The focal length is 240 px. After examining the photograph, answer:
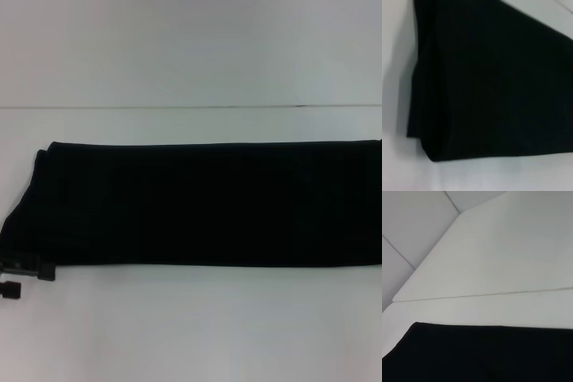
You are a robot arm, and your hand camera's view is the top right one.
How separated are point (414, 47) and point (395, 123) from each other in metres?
0.07

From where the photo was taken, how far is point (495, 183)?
0.827 ft

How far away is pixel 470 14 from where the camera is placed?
11.11 inches

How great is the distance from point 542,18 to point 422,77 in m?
0.30

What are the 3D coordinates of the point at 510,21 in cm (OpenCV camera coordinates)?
(4.5, -10.3, 34.3)

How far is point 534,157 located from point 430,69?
181mm

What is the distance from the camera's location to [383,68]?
0.19 metres

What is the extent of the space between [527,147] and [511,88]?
7.4 cm

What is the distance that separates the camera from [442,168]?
210 mm

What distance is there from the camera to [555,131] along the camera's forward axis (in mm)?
356

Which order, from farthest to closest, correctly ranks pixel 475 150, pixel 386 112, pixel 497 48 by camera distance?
pixel 497 48 → pixel 475 150 → pixel 386 112

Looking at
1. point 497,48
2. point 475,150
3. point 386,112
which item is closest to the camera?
point 386,112

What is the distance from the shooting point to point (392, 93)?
0.19 metres

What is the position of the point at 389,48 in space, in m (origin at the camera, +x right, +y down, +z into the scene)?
(-0.074, -0.040, 0.202)

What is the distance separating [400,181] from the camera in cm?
18.1

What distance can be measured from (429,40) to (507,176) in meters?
0.17

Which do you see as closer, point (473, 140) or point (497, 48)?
point (473, 140)

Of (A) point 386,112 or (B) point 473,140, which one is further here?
(B) point 473,140

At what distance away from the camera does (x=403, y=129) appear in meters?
0.19

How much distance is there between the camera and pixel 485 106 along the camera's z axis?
0.26 meters

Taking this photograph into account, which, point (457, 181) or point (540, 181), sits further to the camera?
point (540, 181)

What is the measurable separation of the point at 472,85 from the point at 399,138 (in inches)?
3.83

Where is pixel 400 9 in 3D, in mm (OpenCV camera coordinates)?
(-70, -79, 221)
